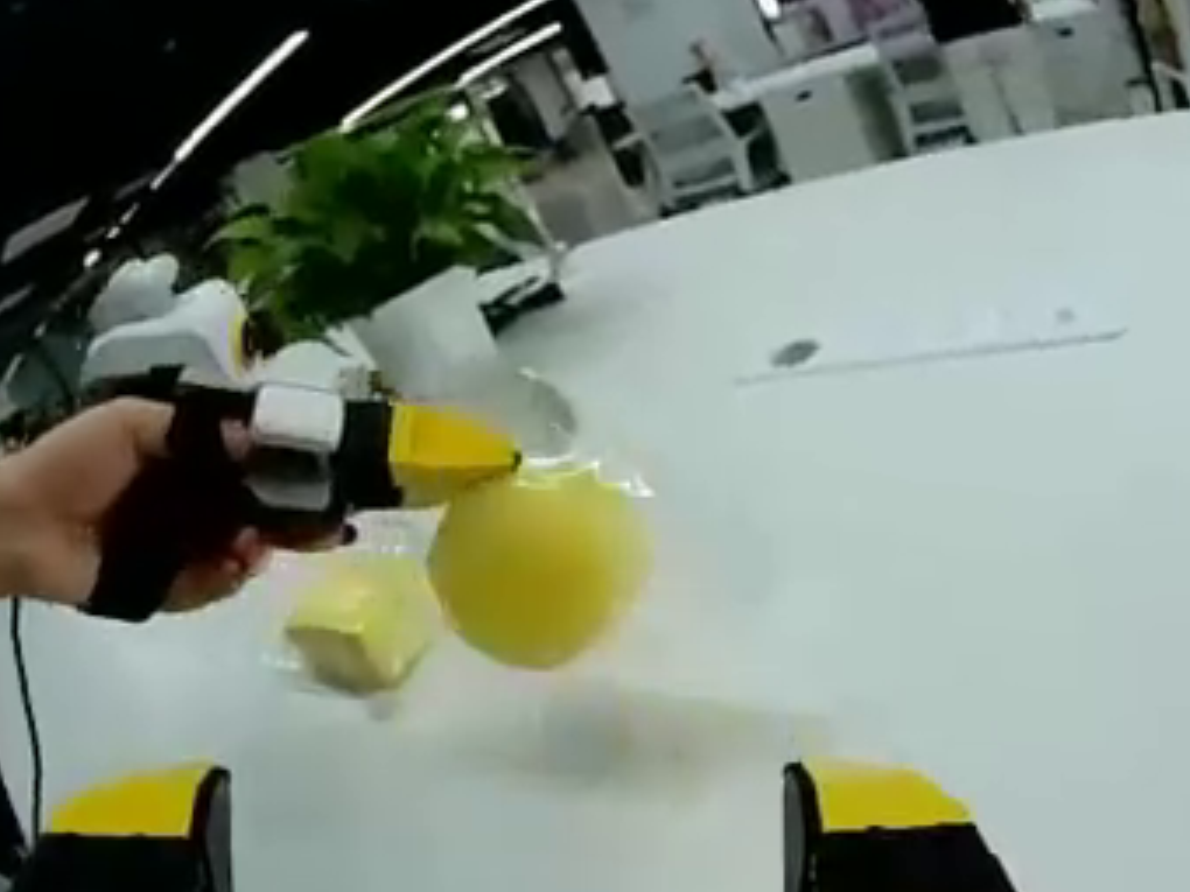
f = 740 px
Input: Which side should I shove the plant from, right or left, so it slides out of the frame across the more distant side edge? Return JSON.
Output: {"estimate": "left"}
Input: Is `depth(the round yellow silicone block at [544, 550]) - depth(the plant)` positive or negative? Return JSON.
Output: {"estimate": "negative"}
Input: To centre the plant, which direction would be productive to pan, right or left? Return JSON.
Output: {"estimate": "left"}
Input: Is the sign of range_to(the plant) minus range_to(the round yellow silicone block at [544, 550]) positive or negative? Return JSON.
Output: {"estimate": "positive"}
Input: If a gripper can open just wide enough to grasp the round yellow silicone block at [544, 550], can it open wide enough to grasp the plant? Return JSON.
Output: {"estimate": "no"}
